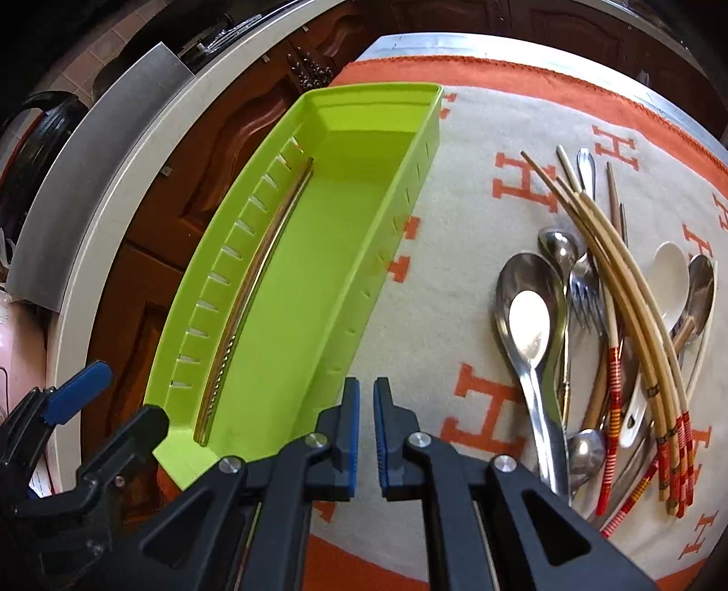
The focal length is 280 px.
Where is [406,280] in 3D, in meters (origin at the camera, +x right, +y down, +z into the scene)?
(0.023, -0.019, 0.156)

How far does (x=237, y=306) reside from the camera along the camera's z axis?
0.598 feet

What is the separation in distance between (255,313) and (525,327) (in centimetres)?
16.6

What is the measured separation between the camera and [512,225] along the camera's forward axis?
0.472ft

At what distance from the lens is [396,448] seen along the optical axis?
0.257 feet

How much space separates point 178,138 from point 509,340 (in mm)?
359

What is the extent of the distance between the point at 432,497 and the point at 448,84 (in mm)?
307

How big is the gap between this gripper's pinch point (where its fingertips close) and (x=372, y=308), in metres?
0.048

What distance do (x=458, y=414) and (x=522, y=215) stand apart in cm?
12.2

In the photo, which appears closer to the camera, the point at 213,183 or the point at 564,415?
the point at 564,415

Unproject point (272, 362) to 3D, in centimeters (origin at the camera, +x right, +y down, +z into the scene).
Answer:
(-5.8, 3.1, 16.7)

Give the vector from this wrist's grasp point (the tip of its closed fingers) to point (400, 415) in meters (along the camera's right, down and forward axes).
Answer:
(0.012, 0.001, -0.033)

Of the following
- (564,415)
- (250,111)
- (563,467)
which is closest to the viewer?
(563,467)

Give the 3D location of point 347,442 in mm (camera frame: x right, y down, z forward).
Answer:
(-5, 39, 78)

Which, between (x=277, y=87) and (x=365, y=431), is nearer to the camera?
(x=365, y=431)

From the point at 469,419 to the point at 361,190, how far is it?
160 mm

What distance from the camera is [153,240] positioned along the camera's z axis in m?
0.247

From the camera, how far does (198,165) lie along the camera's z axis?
10.56 inches

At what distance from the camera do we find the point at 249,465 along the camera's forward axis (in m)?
0.070

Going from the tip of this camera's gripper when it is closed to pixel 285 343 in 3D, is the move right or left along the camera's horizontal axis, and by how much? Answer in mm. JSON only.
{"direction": "left", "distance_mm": 51}

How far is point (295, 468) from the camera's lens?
2.58 inches

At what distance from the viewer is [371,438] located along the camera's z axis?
138 millimetres

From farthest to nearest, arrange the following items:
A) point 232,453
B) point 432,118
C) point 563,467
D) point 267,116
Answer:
point 267,116, point 232,453, point 432,118, point 563,467

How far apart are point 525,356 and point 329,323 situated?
9.7 cm

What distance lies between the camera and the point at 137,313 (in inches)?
9.87

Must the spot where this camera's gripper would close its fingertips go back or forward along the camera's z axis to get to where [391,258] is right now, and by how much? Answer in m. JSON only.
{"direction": "forward", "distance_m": 0.027}
